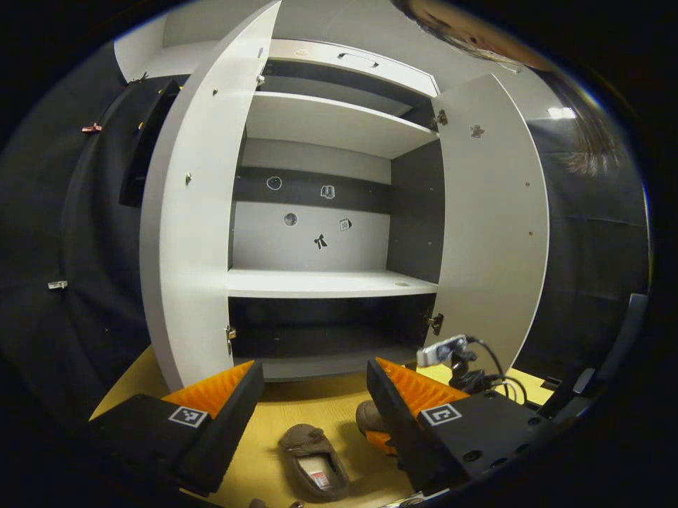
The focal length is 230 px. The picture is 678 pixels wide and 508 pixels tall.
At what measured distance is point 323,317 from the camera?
0.69 metres

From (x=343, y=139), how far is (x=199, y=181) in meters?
0.56

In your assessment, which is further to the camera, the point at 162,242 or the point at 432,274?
the point at 432,274

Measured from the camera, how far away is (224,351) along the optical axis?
0.969ft

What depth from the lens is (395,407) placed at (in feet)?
0.28

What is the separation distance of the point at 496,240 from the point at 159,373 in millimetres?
907

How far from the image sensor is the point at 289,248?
656mm

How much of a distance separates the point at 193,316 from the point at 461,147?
0.60 m

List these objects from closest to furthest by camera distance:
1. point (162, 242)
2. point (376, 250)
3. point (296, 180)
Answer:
point (162, 242), point (296, 180), point (376, 250)

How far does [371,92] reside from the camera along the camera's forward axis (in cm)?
52.1

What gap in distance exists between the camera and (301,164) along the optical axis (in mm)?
637

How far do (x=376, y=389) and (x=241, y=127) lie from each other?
445 millimetres

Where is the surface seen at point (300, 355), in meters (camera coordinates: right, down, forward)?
(-0.084, 0.271, 0.472)

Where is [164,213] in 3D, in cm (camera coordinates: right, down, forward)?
(-10.4, -2.9, 10.4)

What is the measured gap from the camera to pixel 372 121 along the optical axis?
469 millimetres

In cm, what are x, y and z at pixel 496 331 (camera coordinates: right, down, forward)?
(30.9, 16.4, 33.4)

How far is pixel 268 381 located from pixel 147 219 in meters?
0.41

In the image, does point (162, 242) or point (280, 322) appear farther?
point (280, 322)

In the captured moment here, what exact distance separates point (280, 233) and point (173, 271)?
52.6 cm

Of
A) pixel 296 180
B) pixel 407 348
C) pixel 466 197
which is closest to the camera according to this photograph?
pixel 466 197

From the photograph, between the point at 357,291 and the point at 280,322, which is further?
the point at 280,322

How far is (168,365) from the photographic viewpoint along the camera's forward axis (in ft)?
0.35

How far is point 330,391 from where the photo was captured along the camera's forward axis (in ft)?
1.62
